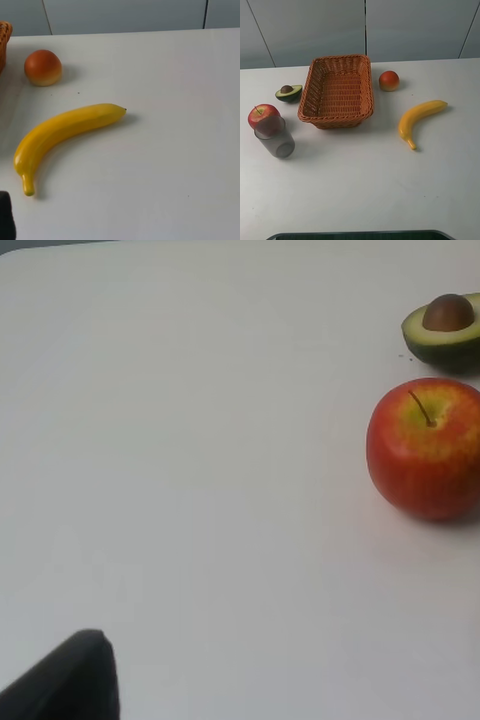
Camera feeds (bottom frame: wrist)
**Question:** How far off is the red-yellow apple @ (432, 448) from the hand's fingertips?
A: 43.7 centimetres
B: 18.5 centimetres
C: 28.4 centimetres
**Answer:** C: 28.4 centimetres

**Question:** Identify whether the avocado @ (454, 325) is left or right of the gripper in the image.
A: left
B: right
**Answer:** B: right

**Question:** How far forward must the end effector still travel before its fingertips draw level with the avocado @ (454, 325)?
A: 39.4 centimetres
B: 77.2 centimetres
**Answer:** A: 39.4 centimetres

